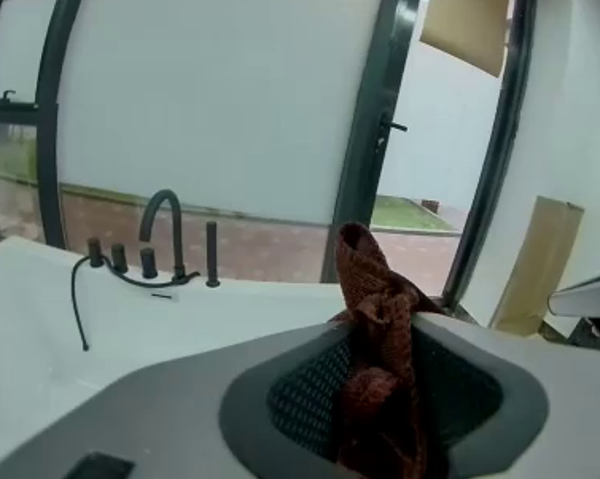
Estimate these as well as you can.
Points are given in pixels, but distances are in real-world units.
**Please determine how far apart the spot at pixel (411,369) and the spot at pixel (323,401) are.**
Roughly 3.9 cm.

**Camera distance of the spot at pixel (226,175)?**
Roughly 110.5 cm.

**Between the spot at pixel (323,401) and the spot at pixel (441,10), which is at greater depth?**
The spot at pixel (441,10).

